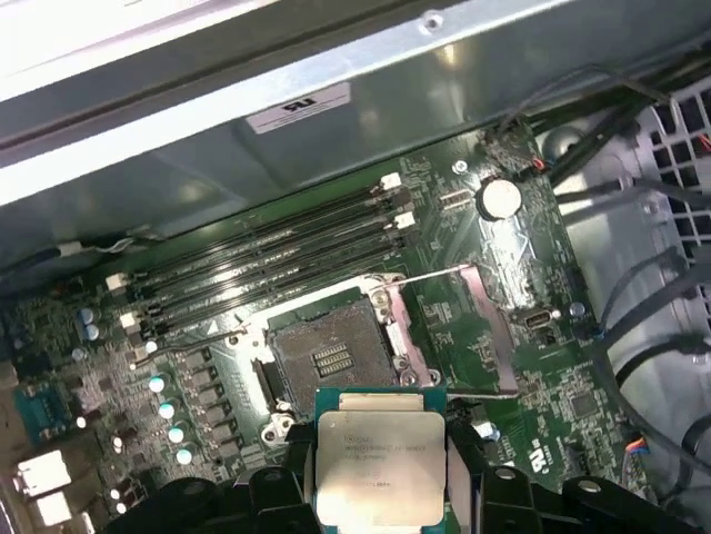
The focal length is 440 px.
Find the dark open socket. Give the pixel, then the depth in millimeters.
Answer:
(328, 358), 240 millimeters

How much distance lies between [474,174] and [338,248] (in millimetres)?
85

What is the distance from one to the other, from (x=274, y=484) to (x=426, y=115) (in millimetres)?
150

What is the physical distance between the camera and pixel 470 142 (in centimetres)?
23.9

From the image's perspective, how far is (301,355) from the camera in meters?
0.239

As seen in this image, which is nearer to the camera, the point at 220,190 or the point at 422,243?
the point at 220,190

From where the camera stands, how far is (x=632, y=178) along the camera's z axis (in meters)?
0.251

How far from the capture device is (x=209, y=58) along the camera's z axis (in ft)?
0.286

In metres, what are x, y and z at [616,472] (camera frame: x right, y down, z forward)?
(0.148, 0.114, 0.247)

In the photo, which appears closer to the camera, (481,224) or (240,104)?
(240,104)

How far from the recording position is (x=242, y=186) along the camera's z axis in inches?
7.47

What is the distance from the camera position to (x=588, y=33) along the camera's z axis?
151mm

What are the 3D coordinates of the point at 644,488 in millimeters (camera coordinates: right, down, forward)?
(165, 123, 248)

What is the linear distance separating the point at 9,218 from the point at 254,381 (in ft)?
0.457

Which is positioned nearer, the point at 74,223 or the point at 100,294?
the point at 74,223

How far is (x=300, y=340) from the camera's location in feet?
0.782

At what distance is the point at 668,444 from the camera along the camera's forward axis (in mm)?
232

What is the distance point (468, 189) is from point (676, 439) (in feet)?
0.645

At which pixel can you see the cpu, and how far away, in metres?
(380,456), 0.140 metres
